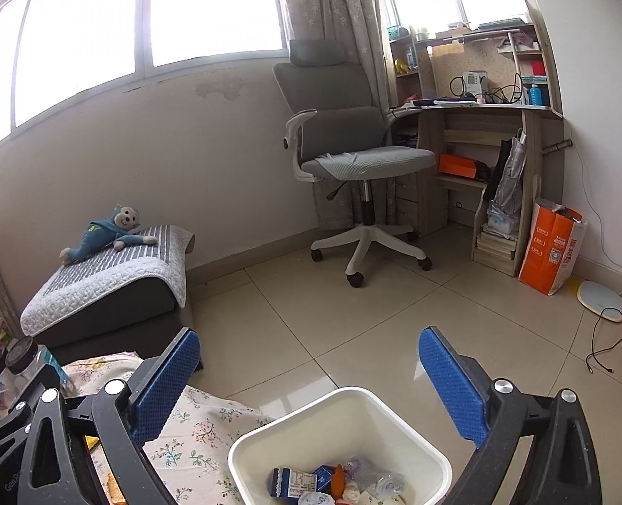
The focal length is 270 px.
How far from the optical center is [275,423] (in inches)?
12.16

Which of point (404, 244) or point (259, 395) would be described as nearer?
point (259, 395)

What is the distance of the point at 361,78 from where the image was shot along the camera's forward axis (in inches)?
46.03

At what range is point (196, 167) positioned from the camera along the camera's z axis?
1.119 meters

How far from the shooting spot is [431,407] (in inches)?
20.87

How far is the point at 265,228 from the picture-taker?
138.1 cm

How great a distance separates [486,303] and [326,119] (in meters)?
0.984

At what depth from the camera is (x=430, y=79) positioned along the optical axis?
1.270 meters

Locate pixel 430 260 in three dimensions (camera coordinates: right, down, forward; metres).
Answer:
(0.514, 0.032, 1.084)

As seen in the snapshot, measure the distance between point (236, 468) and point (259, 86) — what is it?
4.591 ft

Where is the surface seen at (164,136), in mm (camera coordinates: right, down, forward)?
(-651, -517, 1002)

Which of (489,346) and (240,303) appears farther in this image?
(240,303)

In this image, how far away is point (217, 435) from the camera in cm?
32.0

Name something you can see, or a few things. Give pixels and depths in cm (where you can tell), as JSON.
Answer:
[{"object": "office chair", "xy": [354, 162], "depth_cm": 84.0}, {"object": "white trash bin", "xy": [424, 441], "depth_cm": 24.7}, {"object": "orange bag", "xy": [549, 250]}, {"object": "desk", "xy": [486, 114]}]

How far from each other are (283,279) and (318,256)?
0.220m

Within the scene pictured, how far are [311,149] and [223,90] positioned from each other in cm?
51.8

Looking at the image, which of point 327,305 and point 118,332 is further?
point 327,305

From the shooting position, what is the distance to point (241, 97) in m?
1.106
